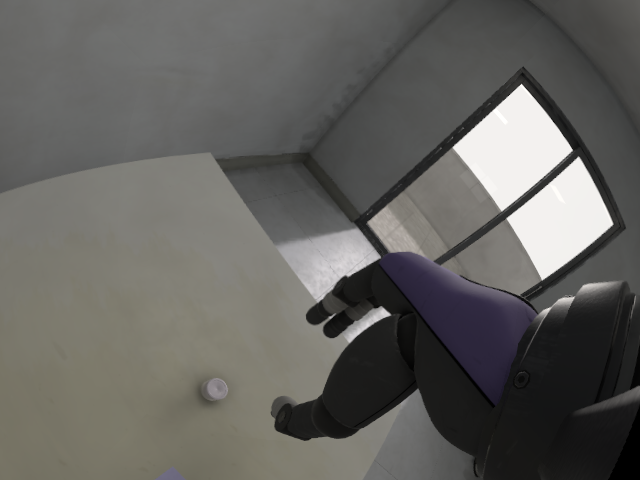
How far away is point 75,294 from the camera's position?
25.0 centimetres

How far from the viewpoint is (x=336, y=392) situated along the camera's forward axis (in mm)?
80

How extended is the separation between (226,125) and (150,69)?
2.154ft

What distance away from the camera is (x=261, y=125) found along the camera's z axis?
1584mm

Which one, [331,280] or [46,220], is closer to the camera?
[46,220]

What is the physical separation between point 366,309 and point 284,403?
0.086 meters

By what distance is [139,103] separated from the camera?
80.2 cm

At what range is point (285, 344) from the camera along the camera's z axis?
0.442 meters

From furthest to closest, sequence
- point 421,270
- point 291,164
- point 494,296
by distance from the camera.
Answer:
1. point 291,164
2. point 421,270
3. point 494,296

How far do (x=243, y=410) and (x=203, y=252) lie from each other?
0.938 ft

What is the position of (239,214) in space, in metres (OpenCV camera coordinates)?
(-0.181, -0.057, 0.558)

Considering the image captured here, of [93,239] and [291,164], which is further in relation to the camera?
[291,164]

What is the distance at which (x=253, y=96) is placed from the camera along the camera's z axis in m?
1.285

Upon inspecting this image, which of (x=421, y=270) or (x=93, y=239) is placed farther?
(x=93, y=239)

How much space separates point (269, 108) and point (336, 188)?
109.8cm

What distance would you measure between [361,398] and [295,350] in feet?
1.337

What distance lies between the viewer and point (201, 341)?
351 millimetres

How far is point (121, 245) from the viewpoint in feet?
1.123

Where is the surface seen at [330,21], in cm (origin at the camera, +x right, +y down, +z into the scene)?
(5.8, -120.4, 105.9)

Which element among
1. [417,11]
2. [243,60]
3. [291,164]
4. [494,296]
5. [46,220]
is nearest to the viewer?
[494,296]

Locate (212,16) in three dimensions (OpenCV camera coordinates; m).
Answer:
(-0.423, -0.879, 0.678)

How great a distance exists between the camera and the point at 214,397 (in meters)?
0.280

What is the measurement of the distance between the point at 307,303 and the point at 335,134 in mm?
2054
